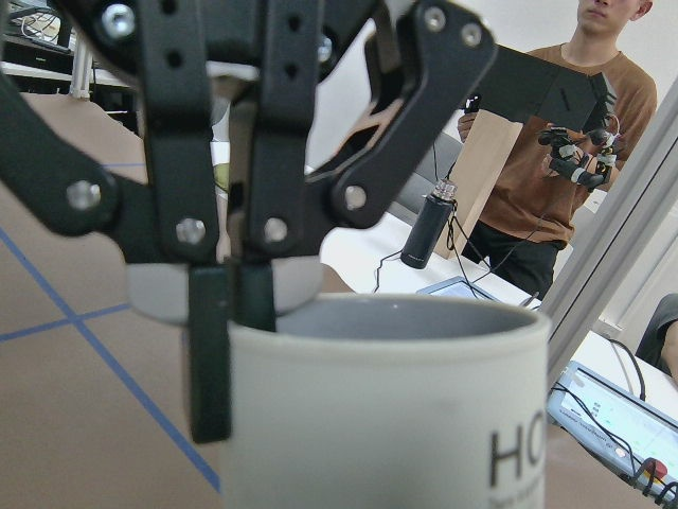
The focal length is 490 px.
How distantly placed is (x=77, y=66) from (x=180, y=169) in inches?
50.58

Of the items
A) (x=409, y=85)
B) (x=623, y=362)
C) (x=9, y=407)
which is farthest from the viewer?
(x=623, y=362)

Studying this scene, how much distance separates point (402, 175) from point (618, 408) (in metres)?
0.967

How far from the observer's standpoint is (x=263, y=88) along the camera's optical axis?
0.102 m

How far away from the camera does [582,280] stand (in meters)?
0.568

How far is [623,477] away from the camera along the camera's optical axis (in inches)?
29.73

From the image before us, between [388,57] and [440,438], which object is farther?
[388,57]

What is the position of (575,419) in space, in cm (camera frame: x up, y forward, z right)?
(-28.0, 82.3, 39.6)

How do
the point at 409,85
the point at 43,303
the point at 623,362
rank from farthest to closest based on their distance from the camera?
the point at 623,362 → the point at 43,303 → the point at 409,85

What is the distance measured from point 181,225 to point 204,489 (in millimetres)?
387

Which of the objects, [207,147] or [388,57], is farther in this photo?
[388,57]

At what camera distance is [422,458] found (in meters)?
0.094

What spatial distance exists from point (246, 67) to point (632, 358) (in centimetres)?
125.7

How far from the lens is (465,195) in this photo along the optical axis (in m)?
1.302

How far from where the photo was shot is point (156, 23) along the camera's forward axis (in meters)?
0.092

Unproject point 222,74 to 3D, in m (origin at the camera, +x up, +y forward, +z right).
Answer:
(0.037, 0.103, -0.025)

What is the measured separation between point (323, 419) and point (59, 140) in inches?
2.92

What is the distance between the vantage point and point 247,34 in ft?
0.332

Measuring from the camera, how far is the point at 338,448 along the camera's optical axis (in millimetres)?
94

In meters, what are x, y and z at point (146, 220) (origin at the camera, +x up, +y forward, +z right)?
(0.007, 0.102, -0.040)

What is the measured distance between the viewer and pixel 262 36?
101 millimetres

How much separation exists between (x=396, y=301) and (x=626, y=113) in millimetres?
1603

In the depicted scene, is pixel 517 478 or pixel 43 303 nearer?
pixel 517 478
